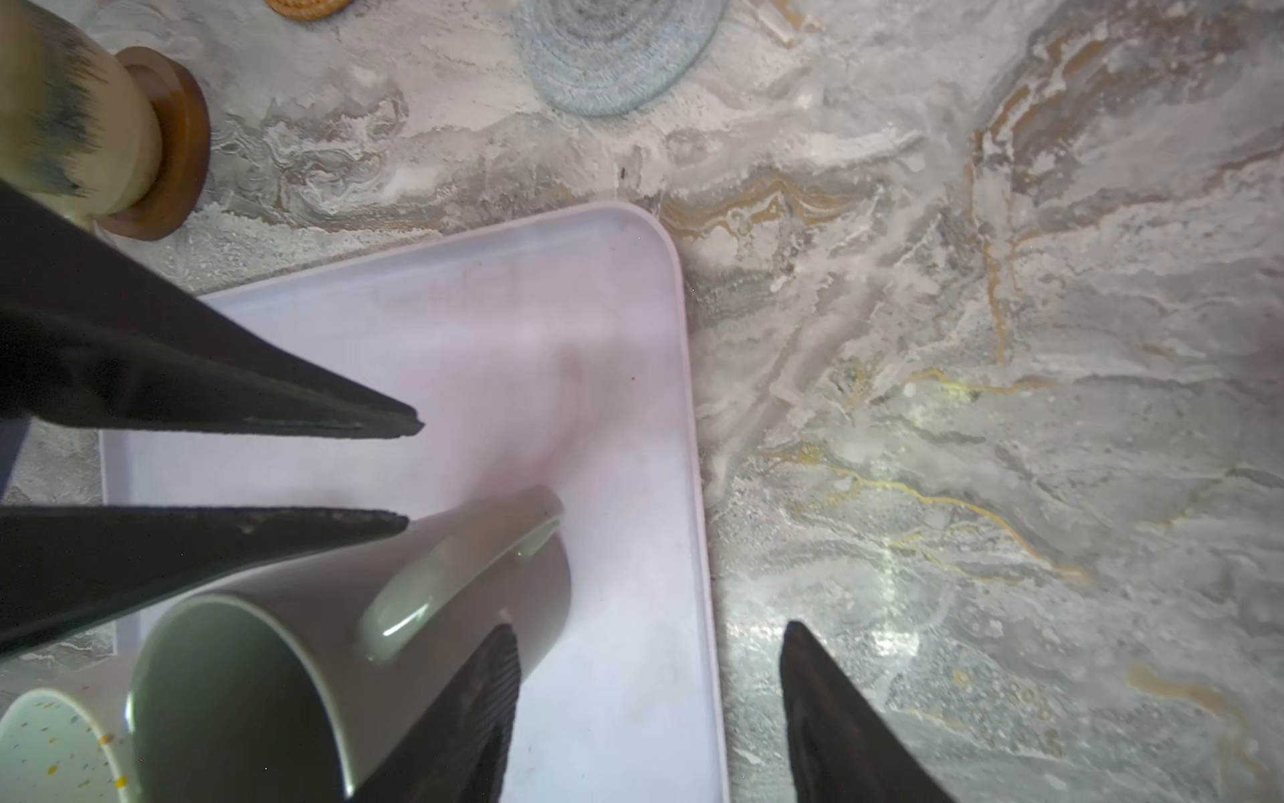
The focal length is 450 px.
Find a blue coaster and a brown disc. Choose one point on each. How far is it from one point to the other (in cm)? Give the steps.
Blue coaster: at (616, 48), depth: about 20.0 cm
Brown disc: at (178, 138), depth: about 27.1 cm
Offset across the image: about 26.8 cm
Depth offset = 27.1 - 20.0 = 7.1 cm
Straight-line distance = sqrt(offset across the image^2 + depth offset^2) = sqrt(26.8^2 + 7.1^2) = 27.7 cm
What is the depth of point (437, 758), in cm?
6.4
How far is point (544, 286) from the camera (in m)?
0.213
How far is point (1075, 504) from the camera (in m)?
0.159
